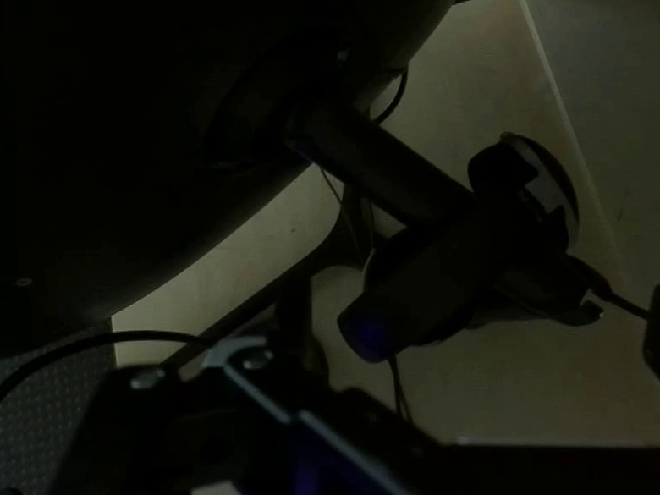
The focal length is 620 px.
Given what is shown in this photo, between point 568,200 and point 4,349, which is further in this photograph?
point 4,349

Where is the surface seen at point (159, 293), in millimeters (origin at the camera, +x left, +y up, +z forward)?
(202, -54, 756)

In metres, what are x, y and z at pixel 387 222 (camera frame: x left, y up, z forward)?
(-0.067, 0.029, 0.719)

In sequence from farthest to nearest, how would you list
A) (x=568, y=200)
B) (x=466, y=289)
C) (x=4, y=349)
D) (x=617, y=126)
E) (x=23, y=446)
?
(x=23, y=446) → (x=617, y=126) → (x=4, y=349) → (x=568, y=200) → (x=466, y=289)

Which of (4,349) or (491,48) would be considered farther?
(491,48)

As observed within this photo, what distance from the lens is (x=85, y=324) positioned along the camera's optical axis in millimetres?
580

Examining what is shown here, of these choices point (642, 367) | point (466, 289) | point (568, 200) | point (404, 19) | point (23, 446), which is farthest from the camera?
point (23, 446)

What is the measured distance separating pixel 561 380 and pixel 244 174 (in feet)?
1.322

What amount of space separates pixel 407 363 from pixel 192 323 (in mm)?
255

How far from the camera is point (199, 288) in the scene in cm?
74.8

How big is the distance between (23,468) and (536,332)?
1.368m

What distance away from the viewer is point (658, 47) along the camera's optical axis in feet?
2.323

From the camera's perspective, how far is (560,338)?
650 millimetres

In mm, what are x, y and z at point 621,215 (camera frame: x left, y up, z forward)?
(-323, 36, 667)

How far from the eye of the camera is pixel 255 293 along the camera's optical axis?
732 mm

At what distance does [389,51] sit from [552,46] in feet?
1.123

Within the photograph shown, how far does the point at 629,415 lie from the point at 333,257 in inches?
13.90

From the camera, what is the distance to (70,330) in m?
0.575

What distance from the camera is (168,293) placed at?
0.754m

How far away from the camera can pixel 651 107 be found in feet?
2.267

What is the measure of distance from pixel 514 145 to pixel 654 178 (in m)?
0.327

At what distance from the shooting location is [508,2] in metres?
0.766

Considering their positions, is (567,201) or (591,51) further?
(591,51)
